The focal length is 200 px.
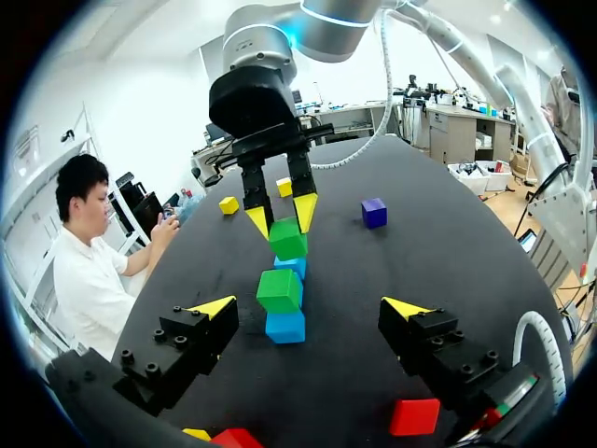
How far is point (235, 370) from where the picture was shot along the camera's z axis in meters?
0.156

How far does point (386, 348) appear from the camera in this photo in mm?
145

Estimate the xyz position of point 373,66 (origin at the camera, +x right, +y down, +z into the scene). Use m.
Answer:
(0.946, -2.326, 1.992)

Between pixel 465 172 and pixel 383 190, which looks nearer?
pixel 383 190

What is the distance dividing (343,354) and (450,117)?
6.507 feet

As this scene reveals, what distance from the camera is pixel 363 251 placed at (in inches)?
9.83

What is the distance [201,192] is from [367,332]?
2.924m

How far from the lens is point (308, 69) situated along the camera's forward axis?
214.8 cm

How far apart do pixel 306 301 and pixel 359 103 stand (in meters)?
2.939

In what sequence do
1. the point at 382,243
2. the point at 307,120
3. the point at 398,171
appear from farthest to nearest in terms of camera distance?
the point at 307,120, the point at 398,171, the point at 382,243

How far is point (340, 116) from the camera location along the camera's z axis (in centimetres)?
246.8

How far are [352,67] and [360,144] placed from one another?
8.236 ft

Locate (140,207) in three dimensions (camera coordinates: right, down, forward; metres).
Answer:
(-1.380, -0.171, 1.176)

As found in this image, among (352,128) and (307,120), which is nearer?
(307,120)

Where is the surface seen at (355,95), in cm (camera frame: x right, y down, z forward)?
(69.5, -191.9, 231.1)

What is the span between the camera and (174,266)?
0.323m

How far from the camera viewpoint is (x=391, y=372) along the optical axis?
12.5cm

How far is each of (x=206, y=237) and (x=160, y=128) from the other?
248.7 cm

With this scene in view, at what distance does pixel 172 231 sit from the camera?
0.655m

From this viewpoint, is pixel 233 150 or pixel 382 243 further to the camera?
pixel 382 243

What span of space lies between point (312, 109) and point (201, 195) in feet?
5.958

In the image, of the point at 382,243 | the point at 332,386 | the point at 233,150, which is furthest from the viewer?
the point at 382,243

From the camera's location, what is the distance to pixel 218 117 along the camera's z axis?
13.8cm
